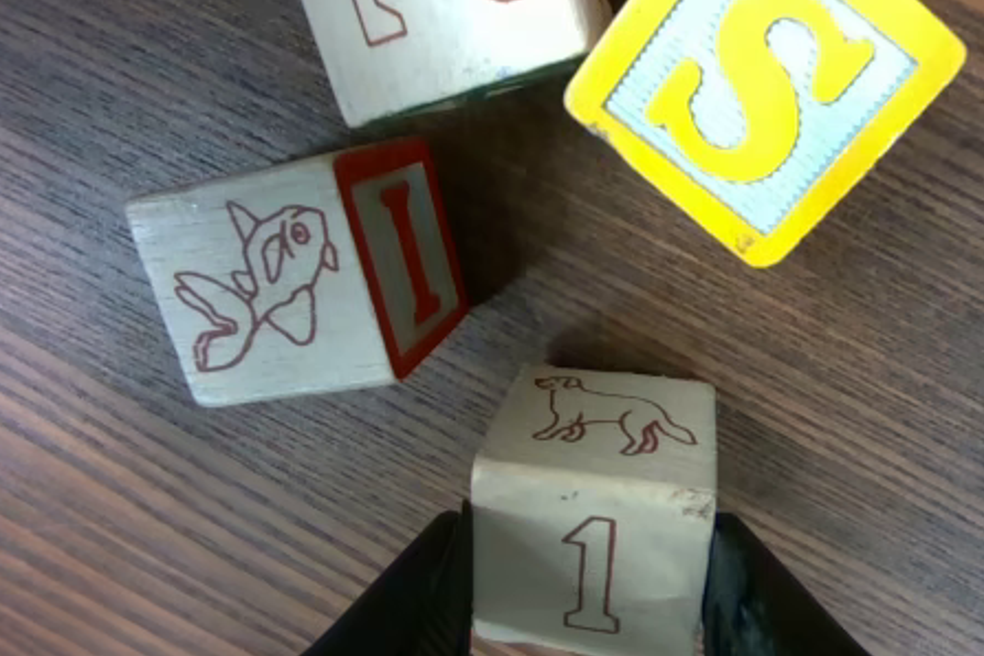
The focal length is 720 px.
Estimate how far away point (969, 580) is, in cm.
11.6
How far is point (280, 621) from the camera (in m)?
0.145
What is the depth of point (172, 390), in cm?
13.2
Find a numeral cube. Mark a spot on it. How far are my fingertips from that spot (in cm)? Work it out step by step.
Where the fingertips would meet: pixel (588, 546), depth ≈ 9.5 cm
Numeral cube: pixel (593, 465), depth ≈ 8.9 cm
Forward = object depth - fingertip depth = 8.9 - 9.5 = -0.6 cm
Right of the fingertips ≈ 0.1 cm
Down from the fingertips ≈ -1.2 cm
Distance = √(forward² + right² + down²) = √((-0.6)² + 0.1² + (-1.2)²) = 1.3 cm
